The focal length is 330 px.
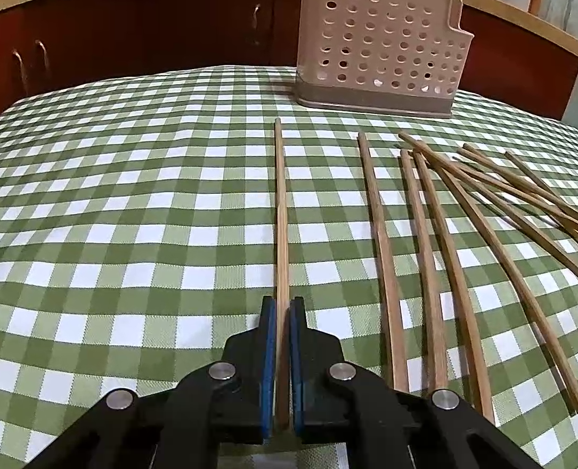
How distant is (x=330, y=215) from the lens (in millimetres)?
185

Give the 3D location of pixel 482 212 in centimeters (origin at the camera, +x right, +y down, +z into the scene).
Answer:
(13.7, -1.5, 20.2)

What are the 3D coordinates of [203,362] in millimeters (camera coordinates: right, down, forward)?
(-33, 49, 116)

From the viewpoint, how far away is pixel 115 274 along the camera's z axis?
140 millimetres

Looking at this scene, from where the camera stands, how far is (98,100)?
0.996ft

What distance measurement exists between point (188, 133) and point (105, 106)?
136 mm

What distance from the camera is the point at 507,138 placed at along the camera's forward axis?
319 millimetres

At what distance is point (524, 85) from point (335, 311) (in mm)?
747

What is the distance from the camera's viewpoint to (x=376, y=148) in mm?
250

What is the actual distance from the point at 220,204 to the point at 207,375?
122 millimetres

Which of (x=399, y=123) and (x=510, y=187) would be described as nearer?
(x=510, y=187)

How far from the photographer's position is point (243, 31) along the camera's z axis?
64.9cm

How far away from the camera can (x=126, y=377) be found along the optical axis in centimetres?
10.6

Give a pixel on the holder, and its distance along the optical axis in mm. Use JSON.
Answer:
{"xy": [377, 48], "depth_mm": 262}

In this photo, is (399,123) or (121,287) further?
(399,123)

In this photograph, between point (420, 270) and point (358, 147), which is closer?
point (420, 270)

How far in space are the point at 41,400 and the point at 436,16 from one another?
39.2 cm

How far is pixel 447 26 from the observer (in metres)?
0.247
